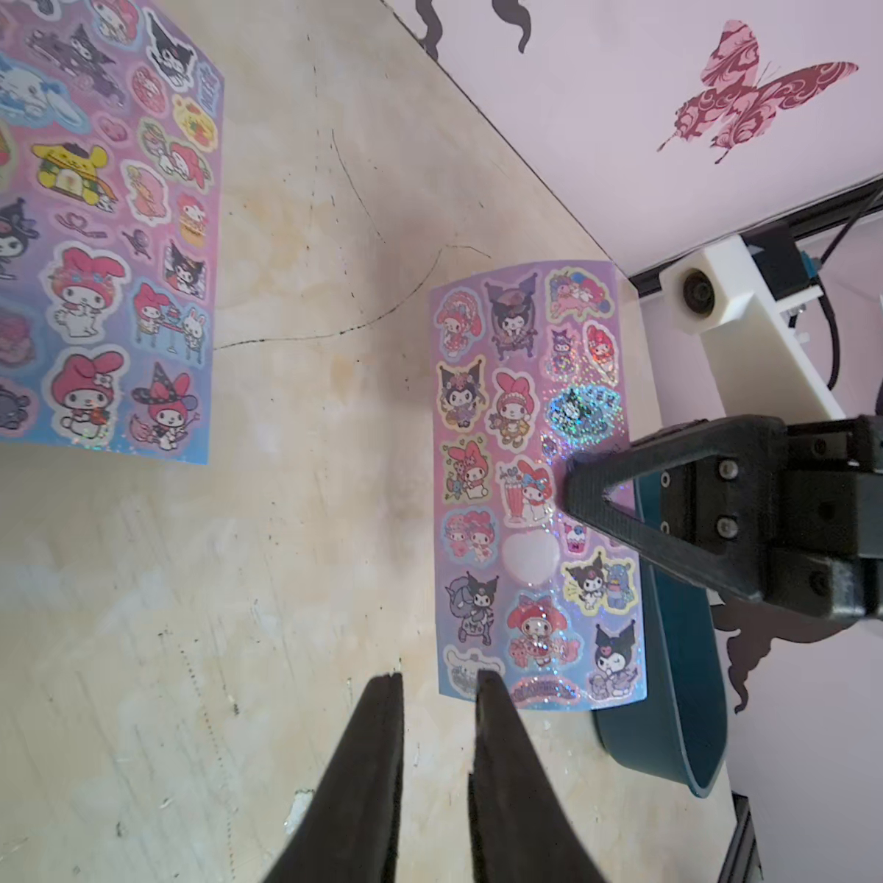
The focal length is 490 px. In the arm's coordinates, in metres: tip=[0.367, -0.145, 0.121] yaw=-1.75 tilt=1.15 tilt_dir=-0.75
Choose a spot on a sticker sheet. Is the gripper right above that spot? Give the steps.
Sticker sheet: at (43, 335)
Where the gripper would land: (169, 682)
Offset right in the image ≈ -0.059 m
Offset up in the image ≈ 0.089 m
Image right, in the arm's axes = (cos(yaw), sin(yaw)) = (cos(-1.75), sin(-1.75)) = (-0.178, -0.984)
Image up, in the arm's axes = (-sin(yaw), cos(yaw)) = (0.984, -0.178)
Move = offset right × image right + offset up × image up = -0.059 × (-0.178, -0.984) + 0.089 × (0.984, -0.178) = (0.098, 0.042) m
New position = tip + move = (0.367, -0.145) + (0.098, 0.042) = (0.465, -0.103) m
Distance to move = √(0.098² + 0.042²) = 0.107 m
Lined up (within 0.02 m)? 0.107 ≥ 0.02, so no
